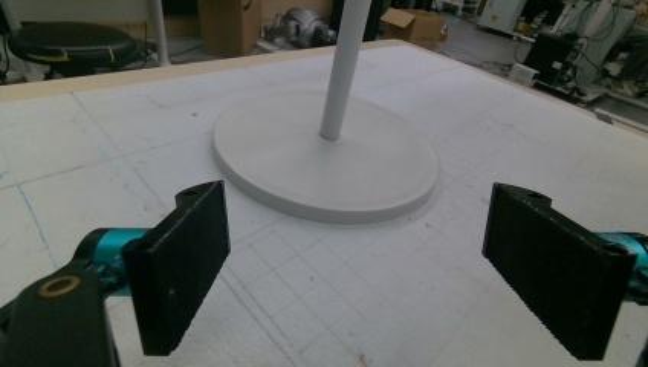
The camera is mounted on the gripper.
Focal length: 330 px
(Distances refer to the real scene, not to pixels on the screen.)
### Can you estimate how far the point at (414, 185) is from the point at (168, 156)?
20.2 cm

### Can you estimate how far the point at (547, 216) is from the point at (294, 256)?
15.5 cm

### Can you estimate how far the point at (324, 95) is from the point at (301, 179)?
16.7 cm

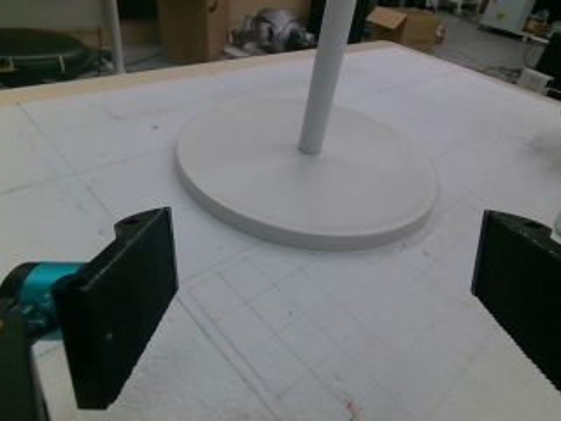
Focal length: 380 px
### Can you estimate how far the point at (174, 28) is from the point at (49, 304)?
251.6 cm

### Can you estimate how far the point at (512, 397) is from the point at (558, 69)?
323.2 cm

### Can you estimate how far the point at (113, 113) is from the point at (258, 169)?
16.1 cm

